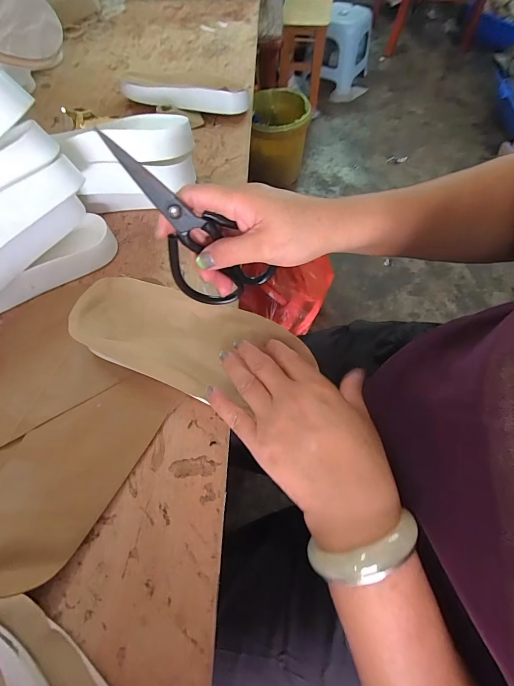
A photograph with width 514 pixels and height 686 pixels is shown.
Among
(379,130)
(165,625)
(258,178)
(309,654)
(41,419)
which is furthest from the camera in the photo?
(379,130)

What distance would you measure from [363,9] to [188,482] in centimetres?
229.2

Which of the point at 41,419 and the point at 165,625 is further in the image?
the point at 41,419

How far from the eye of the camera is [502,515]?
18.2 cm

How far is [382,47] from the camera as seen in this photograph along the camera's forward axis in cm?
208.9

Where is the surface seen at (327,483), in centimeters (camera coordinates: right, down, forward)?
(4.4, 8.8, 23.7)

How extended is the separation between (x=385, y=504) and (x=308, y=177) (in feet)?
5.024

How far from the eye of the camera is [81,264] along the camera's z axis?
0.406 meters

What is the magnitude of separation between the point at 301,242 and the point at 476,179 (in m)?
0.187

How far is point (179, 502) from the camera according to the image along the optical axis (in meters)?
0.302

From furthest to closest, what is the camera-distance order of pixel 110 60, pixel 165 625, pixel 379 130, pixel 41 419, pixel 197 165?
pixel 379 130 → pixel 110 60 → pixel 197 165 → pixel 41 419 → pixel 165 625

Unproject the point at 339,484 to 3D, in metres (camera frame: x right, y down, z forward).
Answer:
(0.052, 0.088, 0.235)

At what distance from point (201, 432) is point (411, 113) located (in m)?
2.116

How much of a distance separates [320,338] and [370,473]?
0.968 ft

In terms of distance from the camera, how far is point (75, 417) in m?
0.327

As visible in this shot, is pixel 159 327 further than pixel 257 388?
Yes

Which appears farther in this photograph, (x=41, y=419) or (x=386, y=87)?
(x=386, y=87)

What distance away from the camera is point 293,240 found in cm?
25.4

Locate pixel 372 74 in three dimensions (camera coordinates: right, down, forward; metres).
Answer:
(0.640, -1.495, 1.893)

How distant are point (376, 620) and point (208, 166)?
0.534 meters

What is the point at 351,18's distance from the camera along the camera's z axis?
1633 mm

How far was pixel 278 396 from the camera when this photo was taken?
27.0cm

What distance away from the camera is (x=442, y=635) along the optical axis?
21.9 cm
